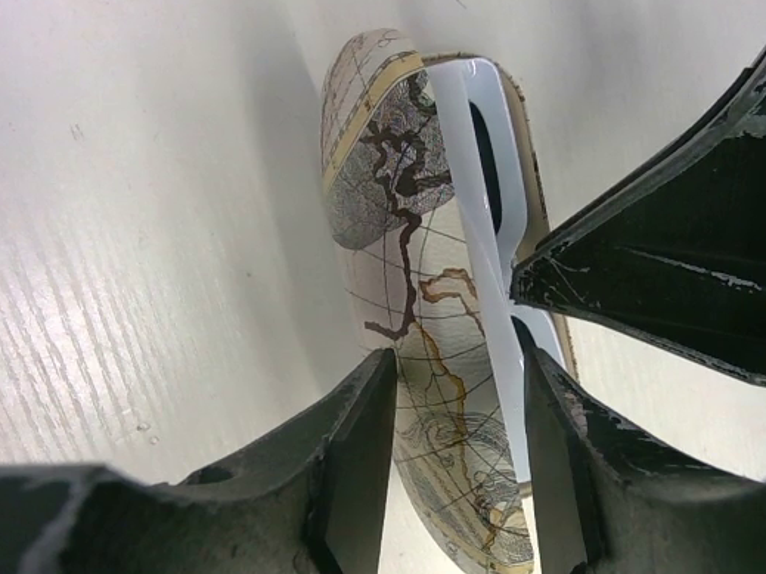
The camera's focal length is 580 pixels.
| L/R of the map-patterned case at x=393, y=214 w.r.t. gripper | Left. |
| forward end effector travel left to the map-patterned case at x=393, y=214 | 1.7 centimeters. |
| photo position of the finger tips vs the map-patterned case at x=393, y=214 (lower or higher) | Lower. |
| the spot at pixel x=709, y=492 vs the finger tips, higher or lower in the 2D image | Lower. |
